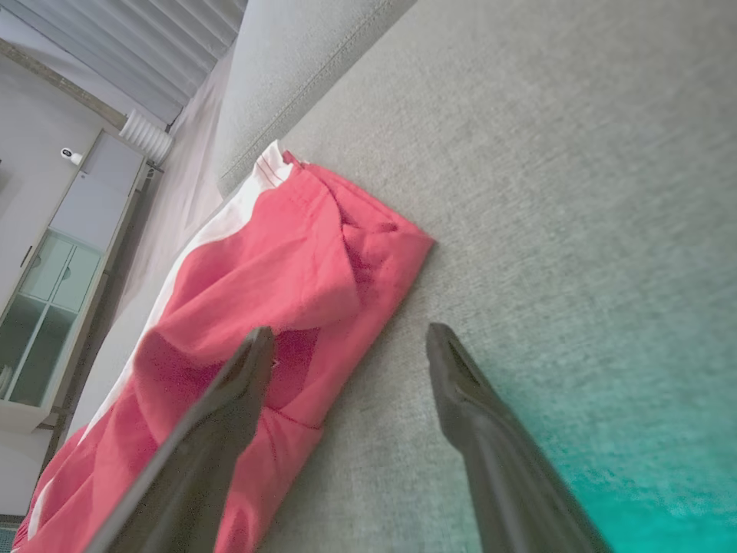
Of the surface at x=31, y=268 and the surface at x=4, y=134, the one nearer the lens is the surface at x=31, y=268.
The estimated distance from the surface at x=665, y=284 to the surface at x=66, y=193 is 293.8 centimetres.
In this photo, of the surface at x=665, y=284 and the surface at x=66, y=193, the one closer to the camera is the surface at x=665, y=284.
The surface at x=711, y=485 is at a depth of 6.5 centimetres.
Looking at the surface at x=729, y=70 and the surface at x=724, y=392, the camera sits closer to the surface at x=724, y=392.
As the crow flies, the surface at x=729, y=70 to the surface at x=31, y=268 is 261.3 centimetres.
